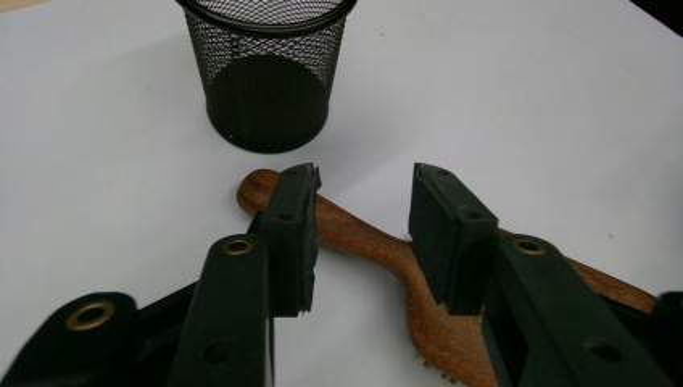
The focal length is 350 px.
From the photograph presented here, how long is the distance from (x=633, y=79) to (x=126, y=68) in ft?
1.422

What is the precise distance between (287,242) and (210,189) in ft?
0.502

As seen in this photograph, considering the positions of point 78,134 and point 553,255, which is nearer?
point 553,255

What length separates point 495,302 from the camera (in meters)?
0.077

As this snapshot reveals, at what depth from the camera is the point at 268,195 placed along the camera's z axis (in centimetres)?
19.5

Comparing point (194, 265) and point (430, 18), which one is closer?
point (194, 265)

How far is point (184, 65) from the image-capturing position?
25.3 centimetres

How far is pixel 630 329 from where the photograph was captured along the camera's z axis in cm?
6.8

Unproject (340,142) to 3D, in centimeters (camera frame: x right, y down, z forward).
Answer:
(-0.1, -3.5, 24.4)

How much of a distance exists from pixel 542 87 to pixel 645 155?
98 millimetres

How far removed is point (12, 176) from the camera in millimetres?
198

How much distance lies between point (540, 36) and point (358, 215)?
268mm

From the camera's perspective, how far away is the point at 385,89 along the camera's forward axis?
0.271 metres

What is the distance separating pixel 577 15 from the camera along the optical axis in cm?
35.7

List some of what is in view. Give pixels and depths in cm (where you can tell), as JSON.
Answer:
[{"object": "mesh cup", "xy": [269, 73]}, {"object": "hairbrush", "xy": [363, 237], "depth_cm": 18.8}]

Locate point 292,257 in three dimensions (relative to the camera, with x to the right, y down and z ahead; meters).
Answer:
(-0.011, 0.014, 0.079)

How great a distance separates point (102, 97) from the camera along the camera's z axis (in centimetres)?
23.0
